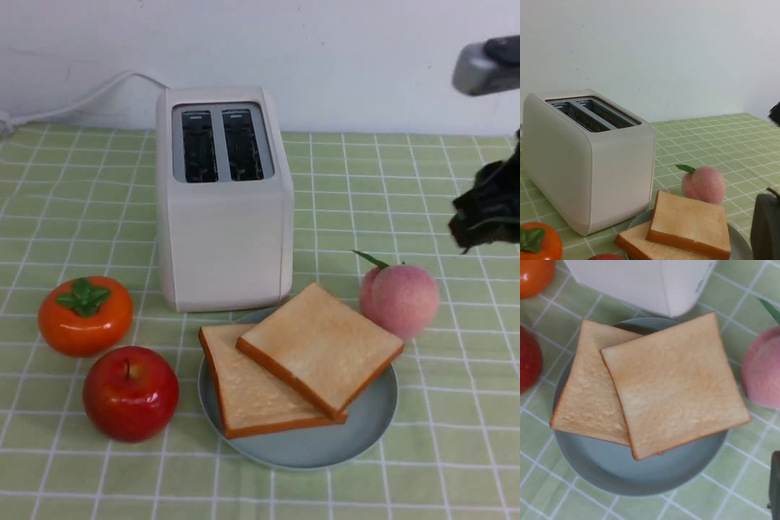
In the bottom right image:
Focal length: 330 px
Distance of pixel <643, 456> relative to pixel <645, 482>? Give it in inches.
Answer:
1.7 inches
Checking: how far is the plate seen at <647, 473> from my camera right now? Give it in inches.
Answer:
13.4 inches
Please tell me the depth of pixel <552, 304> as seen from the camera. Give it in inches.
Answer:
16.4 inches
So how far away from us is pixel <645, 482> in this picture? Give it in inches.
Answer:
13.2 inches
Report the depth value at pixel <661, 280>. Give it in inches.
Answer:
10.4 inches
